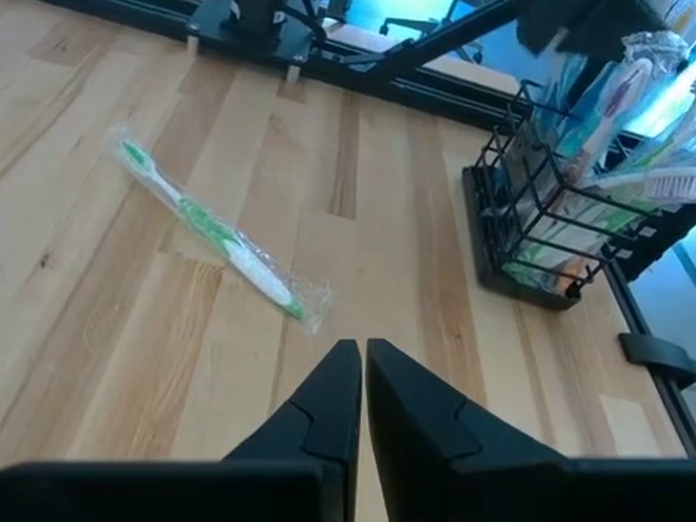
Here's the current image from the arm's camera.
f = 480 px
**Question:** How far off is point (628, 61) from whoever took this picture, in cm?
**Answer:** Estimated at 28.1 cm.

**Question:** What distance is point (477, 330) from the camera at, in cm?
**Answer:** It's about 34.1 cm away.

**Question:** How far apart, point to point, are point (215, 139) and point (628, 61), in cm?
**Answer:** Looks like 29.6 cm.

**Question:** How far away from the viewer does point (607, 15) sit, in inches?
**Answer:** Roughly 11.5 in.

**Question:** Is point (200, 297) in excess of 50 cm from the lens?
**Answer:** nope

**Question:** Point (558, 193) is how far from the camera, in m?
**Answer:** Its depth is about 0.312 m.

